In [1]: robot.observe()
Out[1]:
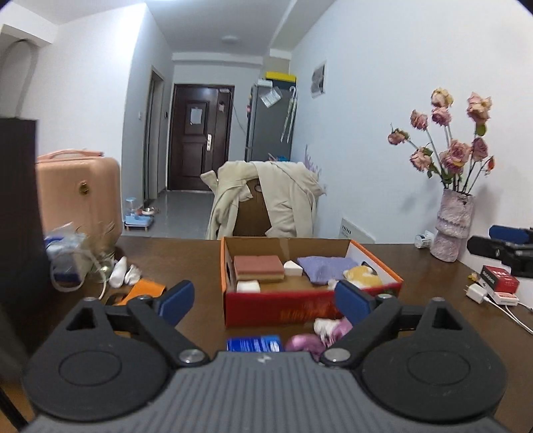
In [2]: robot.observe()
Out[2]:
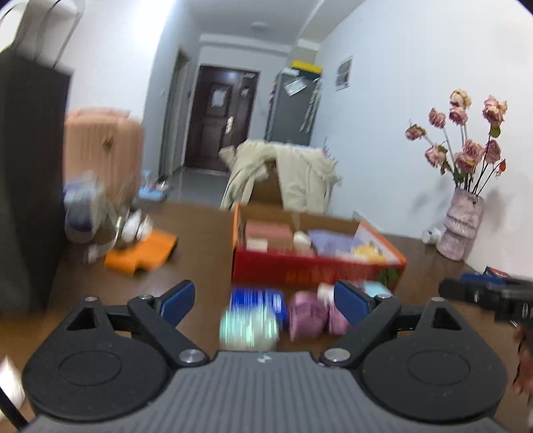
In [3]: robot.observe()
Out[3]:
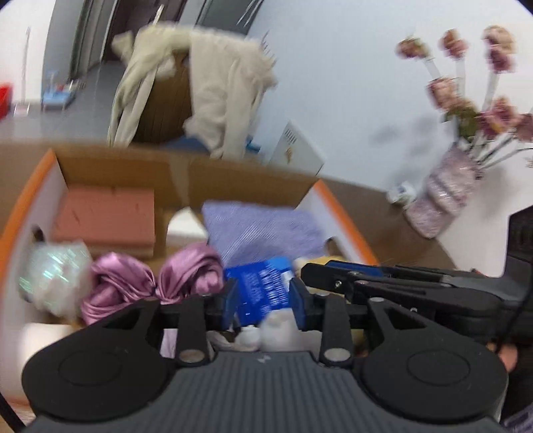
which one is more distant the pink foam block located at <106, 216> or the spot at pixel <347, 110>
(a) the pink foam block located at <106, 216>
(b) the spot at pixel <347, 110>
b
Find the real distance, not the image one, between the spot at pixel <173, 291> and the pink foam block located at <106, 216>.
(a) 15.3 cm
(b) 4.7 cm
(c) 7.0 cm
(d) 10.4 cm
d
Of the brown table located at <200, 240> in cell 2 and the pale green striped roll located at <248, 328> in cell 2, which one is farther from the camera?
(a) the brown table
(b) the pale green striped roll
a
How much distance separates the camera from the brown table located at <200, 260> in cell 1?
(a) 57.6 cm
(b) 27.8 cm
a
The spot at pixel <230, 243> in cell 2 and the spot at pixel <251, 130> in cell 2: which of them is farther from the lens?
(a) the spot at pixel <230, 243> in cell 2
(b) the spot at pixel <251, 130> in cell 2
b
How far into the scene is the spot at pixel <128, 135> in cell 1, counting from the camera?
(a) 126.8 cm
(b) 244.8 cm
b
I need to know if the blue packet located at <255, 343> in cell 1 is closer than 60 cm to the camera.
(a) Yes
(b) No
a
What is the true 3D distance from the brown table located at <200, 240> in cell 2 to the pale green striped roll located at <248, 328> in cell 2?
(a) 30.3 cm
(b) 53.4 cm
a
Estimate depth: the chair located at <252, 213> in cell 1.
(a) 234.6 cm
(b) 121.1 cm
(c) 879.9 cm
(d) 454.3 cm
b
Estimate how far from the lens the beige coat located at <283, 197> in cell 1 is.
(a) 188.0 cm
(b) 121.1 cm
b
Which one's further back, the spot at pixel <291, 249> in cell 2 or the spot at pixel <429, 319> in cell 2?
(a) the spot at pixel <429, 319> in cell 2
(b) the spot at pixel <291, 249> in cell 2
b
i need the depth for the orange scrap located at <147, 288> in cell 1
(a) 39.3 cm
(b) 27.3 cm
a
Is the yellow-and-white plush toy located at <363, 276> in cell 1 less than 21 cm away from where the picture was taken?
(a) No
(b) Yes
a
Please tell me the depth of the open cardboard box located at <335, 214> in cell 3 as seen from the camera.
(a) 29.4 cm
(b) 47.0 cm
a
